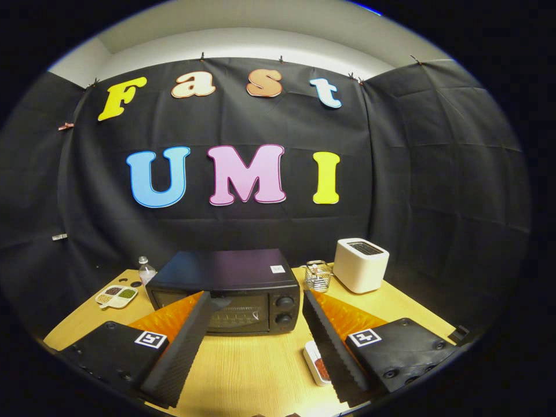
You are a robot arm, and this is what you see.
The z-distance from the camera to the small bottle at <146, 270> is 42.0 cm.
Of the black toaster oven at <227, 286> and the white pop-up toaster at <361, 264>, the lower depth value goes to the black toaster oven.
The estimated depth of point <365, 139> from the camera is 105.0 cm.
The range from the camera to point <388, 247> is 103.7 cm.
